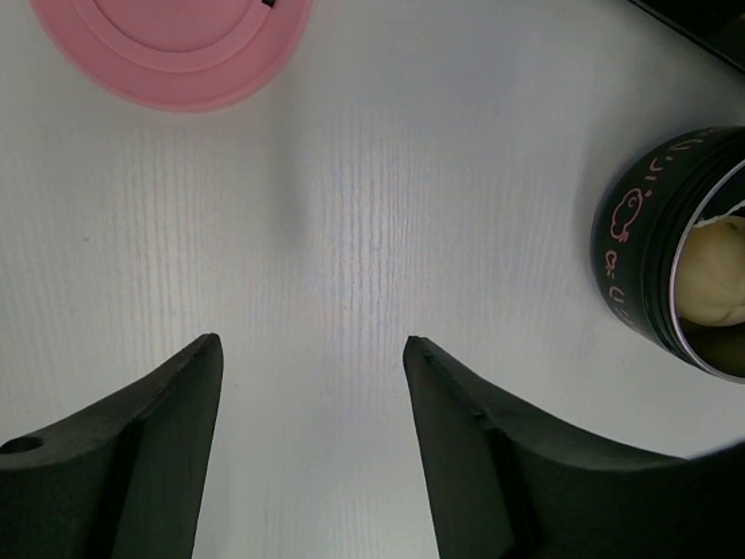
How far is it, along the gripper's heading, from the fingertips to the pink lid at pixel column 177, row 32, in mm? 144 mm
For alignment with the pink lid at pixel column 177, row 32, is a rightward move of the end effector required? no
